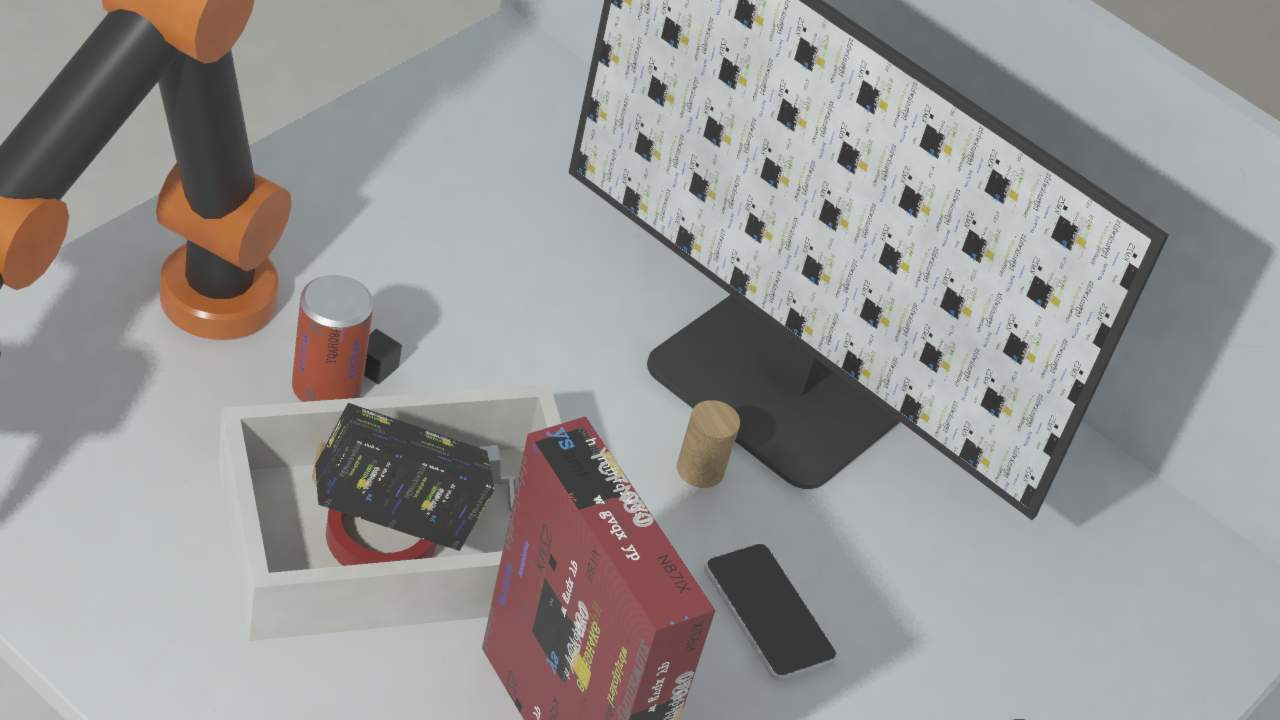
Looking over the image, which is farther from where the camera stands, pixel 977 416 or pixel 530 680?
pixel 977 416

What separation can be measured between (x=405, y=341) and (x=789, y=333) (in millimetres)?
371

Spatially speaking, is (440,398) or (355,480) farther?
(440,398)

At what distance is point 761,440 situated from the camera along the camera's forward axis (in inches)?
88.10

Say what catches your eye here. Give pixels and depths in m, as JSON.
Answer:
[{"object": "monitor", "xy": [857, 241], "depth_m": 2.116}, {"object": "can", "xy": [332, 339], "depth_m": 2.104}]

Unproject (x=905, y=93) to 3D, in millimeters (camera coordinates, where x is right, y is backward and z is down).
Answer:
(227, -1991, -227)

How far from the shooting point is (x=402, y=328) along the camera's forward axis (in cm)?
226.9

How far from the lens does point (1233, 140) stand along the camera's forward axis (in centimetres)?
206.2

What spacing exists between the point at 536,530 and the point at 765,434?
0.444 metres

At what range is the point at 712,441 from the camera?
84.59 inches

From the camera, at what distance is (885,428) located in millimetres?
2278

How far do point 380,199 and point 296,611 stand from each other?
1.836ft

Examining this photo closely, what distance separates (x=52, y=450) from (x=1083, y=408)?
0.915 metres

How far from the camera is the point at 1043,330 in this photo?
2.014 meters

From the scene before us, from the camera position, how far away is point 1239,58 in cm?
401.4

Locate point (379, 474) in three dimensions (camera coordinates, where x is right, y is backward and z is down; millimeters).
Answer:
(-219, -1965, 96)

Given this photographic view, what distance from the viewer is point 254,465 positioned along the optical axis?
2109mm

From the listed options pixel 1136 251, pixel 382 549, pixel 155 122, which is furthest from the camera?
pixel 155 122
